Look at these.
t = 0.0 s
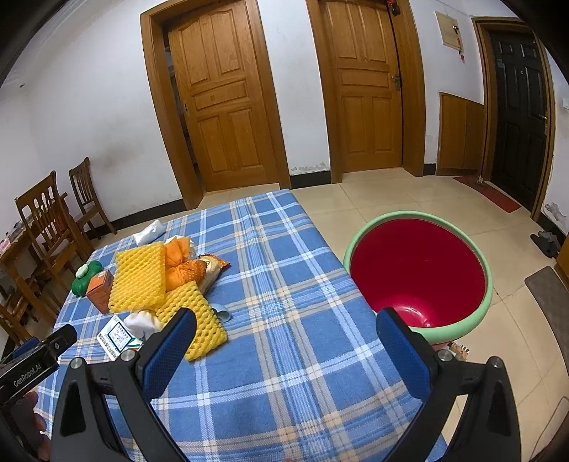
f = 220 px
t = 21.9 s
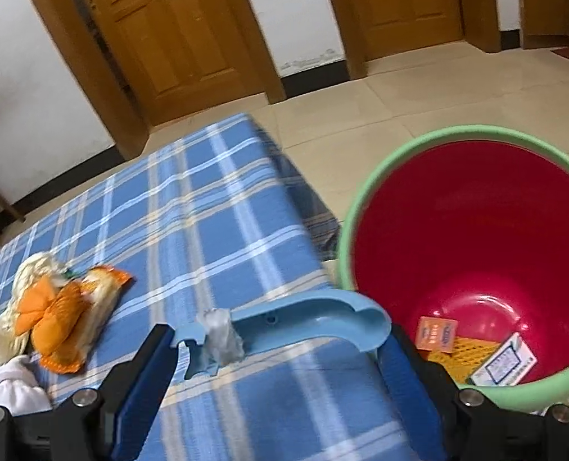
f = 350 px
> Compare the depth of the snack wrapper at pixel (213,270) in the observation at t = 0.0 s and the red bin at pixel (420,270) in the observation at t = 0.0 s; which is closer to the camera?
Between the snack wrapper at pixel (213,270) in the observation at t = 0.0 s and the red bin at pixel (420,270) in the observation at t = 0.0 s, the one that comes first in depth is the snack wrapper.
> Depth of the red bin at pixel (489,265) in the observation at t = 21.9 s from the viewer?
From where the picture was taken, the red bin at pixel (489,265) in the observation at t = 21.9 s is about 15.2 inches away.
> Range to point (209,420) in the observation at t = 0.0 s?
The picture puts point (209,420) in the observation at t = 0.0 s at a depth of 5.4 inches.
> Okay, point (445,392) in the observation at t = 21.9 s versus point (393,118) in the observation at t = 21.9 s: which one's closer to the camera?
Between point (393,118) in the observation at t = 21.9 s and point (445,392) in the observation at t = 21.9 s, the nearer to the camera turns out to be point (445,392) in the observation at t = 21.9 s.
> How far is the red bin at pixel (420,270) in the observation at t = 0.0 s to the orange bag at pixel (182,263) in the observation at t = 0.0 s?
Measured in 3D, the distance from the red bin at pixel (420,270) in the observation at t = 0.0 s to the orange bag at pixel (182,263) in the observation at t = 0.0 s is 17.4 inches.
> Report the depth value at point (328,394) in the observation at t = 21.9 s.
The range from the camera to point (328,394) in the observation at t = 21.9 s is 6.2 inches.
